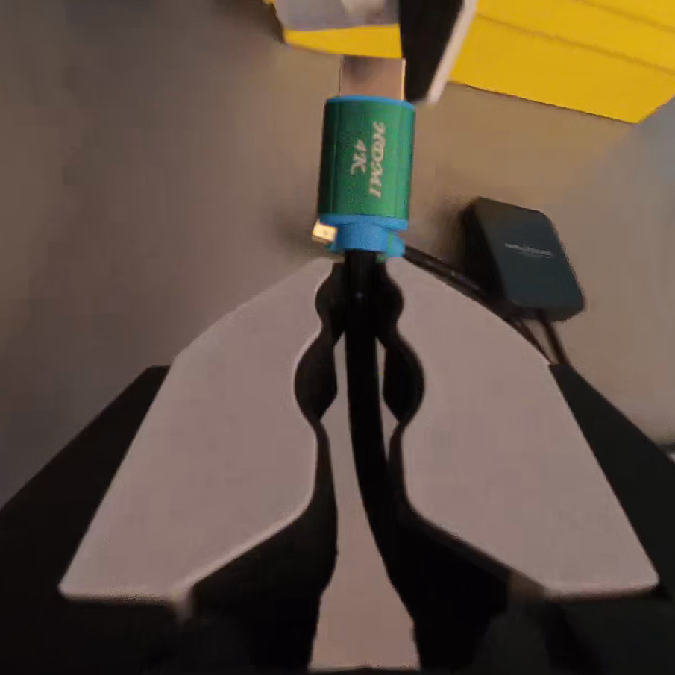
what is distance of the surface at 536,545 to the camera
69 mm.
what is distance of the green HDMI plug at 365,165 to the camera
125 mm.
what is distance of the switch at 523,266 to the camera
284 mm.
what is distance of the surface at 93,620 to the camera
65 mm.
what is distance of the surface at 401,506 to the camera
74 mm.
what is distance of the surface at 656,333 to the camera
329 mm.
